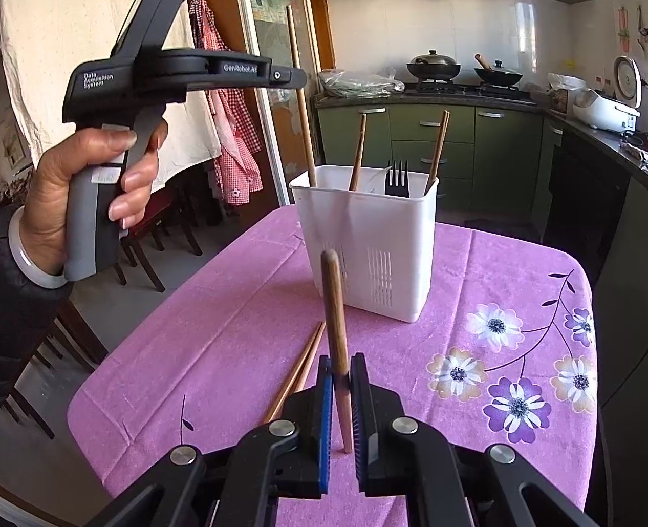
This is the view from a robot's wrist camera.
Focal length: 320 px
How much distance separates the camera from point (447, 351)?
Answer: Its depth is about 304 mm.
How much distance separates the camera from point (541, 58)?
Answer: Its depth is about 1398 mm.
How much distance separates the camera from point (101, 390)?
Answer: Its depth is about 320 mm.
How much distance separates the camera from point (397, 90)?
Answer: Its depth is about 1586 mm.
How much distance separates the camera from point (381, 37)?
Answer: Its depth is about 1693 mm.
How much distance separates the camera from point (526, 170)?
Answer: Its depth is about 1467 mm.
